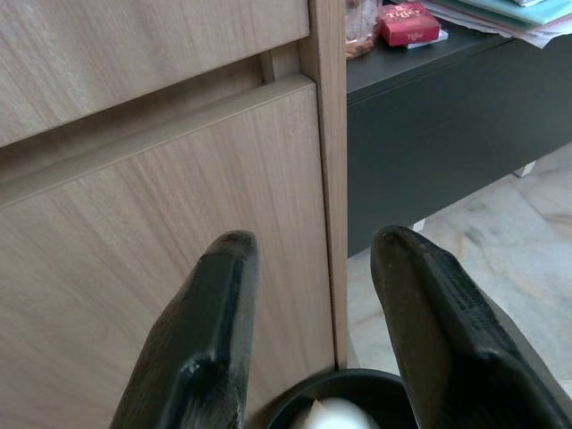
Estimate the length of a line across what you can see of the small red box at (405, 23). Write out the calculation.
Actual size ≈ 7.5 cm
Edge pixels: (379, 27), (436, 20)
Size in the image = √((436 - 379)² + (27 - 20)²) = 57 px
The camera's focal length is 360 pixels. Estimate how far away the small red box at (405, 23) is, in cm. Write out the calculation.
Distance from the camera = focal length × actual size / size in the image = 360 × 7.5 / 57 = 47.4 cm
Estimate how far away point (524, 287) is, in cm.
90.9
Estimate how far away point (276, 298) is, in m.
0.321
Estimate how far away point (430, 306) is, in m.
0.065
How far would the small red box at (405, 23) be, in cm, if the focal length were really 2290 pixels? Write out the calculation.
Distance from the camera = focal length × actual size / size in the image = 2290 × 7.5 / 57 = 301.3 cm
